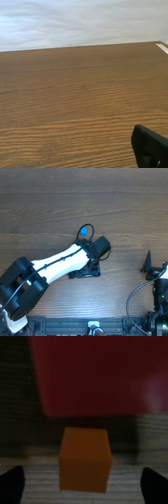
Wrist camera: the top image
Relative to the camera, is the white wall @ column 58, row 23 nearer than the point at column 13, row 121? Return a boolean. false
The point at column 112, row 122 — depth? ~32.2 cm
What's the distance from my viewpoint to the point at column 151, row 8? ~64.3 cm
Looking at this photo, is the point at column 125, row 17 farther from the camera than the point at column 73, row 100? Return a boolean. true
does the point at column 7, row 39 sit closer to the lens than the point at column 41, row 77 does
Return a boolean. false
